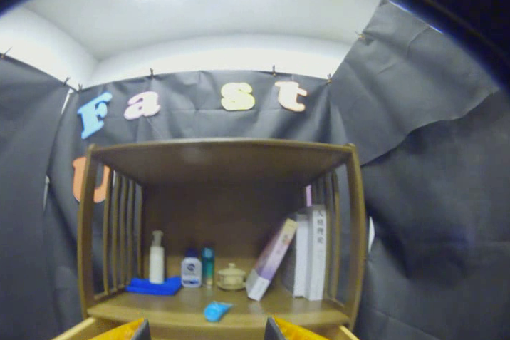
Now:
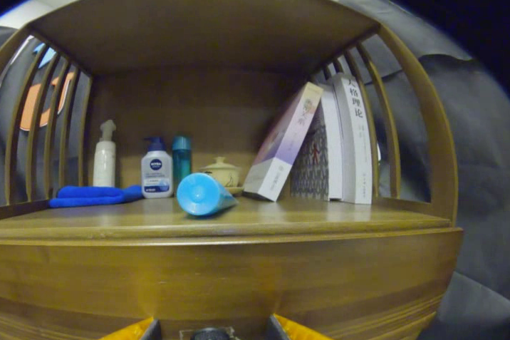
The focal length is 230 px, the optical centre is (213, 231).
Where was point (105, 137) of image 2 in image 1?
[156, 242]
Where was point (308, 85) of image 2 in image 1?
[287, 221]
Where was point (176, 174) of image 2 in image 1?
[203, 273]
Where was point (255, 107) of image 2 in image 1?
[258, 221]
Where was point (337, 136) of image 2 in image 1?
[304, 256]
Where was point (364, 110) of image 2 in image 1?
[325, 235]
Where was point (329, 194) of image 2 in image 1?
[295, 294]
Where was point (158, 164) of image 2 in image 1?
[192, 267]
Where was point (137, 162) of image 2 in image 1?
[178, 262]
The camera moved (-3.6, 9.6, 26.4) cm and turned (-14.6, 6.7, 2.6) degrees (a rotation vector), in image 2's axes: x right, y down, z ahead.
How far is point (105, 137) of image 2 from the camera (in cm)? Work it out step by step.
Match in image 1: (156, 242)
Lens distortion: too large to triangulate
Depth ≈ 40.5 cm
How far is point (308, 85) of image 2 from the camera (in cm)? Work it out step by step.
Match in image 1: (287, 221)
Lens distortion: too large to triangulate
Depth ≈ 27.0 cm
